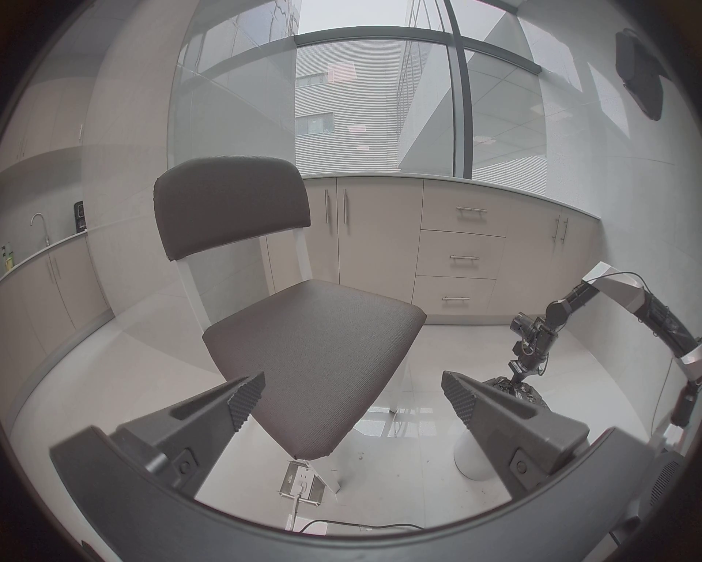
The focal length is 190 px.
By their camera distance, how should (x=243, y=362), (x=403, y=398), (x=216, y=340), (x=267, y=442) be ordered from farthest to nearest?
(x=403, y=398)
(x=267, y=442)
(x=216, y=340)
(x=243, y=362)

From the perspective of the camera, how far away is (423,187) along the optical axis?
728 mm

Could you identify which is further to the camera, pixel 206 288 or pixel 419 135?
pixel 419 135

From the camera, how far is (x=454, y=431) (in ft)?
1.641

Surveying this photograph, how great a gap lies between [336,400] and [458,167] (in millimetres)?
1468

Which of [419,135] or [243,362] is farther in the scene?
[419,135]

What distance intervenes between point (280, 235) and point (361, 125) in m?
0.965

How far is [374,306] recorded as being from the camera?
43.0 cm

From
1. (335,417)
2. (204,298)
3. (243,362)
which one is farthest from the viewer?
(204,298)

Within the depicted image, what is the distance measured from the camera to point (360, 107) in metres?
1.018

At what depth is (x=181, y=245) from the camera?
28.1 cm

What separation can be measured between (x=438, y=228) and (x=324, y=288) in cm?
59.6

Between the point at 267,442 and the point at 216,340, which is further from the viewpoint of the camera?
the point at 267,442

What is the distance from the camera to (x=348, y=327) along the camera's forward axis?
1.185 feet

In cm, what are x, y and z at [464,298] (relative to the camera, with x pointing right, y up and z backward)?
(60.9, -8.6, -91.5)

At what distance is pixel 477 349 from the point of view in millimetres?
856

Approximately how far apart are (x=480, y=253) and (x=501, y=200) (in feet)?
0.884

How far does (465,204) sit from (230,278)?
1064 mm

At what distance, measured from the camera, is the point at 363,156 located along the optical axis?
1.171m

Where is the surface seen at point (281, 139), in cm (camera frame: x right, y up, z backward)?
(-43.6, 89.3, -97.7)

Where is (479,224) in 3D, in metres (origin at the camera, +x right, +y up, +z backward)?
(0.596, 0.267, -0.750)

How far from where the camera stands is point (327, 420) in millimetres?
193

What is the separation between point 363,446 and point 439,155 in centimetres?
165.4
